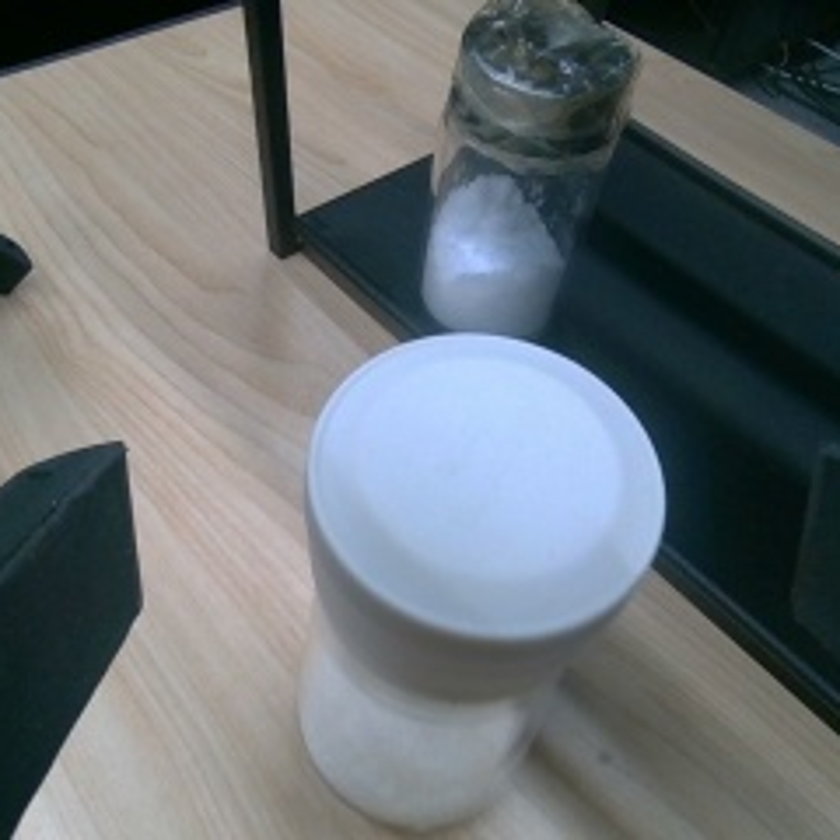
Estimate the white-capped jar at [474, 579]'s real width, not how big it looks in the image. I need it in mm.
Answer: approx. 57 mm
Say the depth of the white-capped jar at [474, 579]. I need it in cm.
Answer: approx. 13.2 cm
